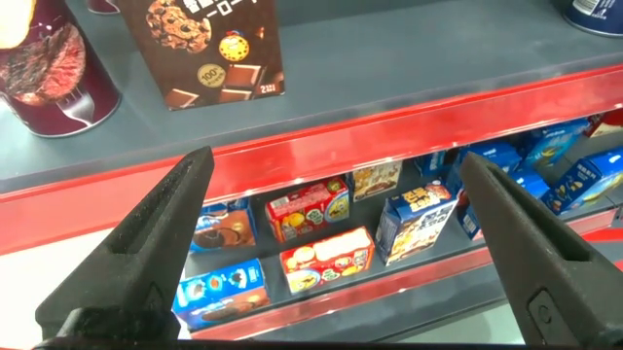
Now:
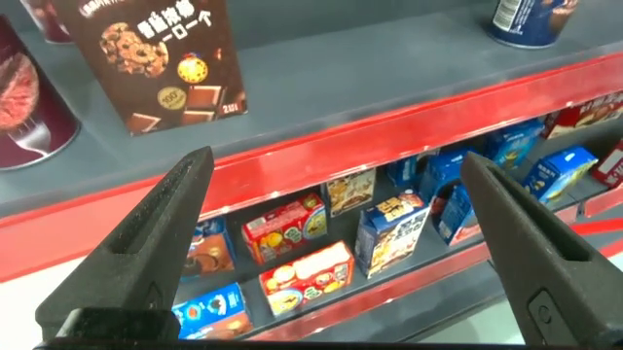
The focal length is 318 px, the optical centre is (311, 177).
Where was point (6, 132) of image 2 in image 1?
[54, 101]
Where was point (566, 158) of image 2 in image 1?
[610, 160]
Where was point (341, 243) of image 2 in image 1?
[362, 229]
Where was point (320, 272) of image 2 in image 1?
[340, 256]
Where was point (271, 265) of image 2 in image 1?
[291, 245]
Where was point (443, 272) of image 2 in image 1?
[463, 266]
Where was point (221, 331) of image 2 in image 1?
[240, 303]
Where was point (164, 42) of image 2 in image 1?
[209, 18]
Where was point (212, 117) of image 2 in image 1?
[249, 96]
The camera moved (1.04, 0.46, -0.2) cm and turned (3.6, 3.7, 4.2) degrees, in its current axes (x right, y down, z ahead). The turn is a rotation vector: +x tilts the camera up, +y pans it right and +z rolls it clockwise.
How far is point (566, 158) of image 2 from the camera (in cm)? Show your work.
Match in image 1: (610, 160)
Lens distortion: small
Corrected for the turn = (610, 160) rotated by (-3.6, -3.7, -4.2) degrees = (571, 161)
Shift in x = 571 - 566 = 5 px, too small to triangulate
Depth ≈ 61.7 cm
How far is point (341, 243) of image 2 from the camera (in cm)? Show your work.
Match in image 1: (362, 229)
Lens distortion: small
Corrected for the turn = (362, 229) rotated by (-3.6, -3.7, -4.2) degrees = (346, 246)
Shift in x = 346 - 341 = 5 px, too small to triangulate
Depth ≈ 56.8 cm
